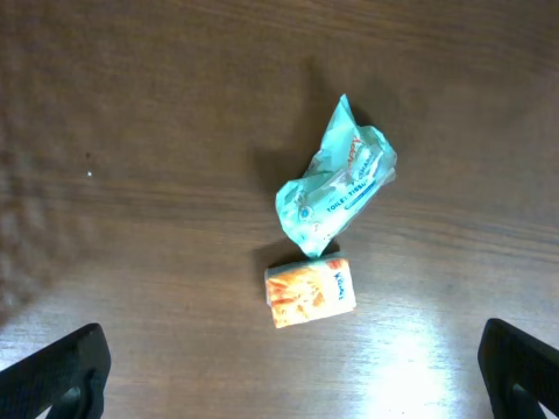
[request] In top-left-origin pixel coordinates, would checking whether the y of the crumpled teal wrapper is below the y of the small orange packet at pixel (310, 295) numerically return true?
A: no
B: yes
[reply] B
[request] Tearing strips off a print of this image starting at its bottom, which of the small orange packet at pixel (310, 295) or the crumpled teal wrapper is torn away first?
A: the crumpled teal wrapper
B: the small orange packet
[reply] B
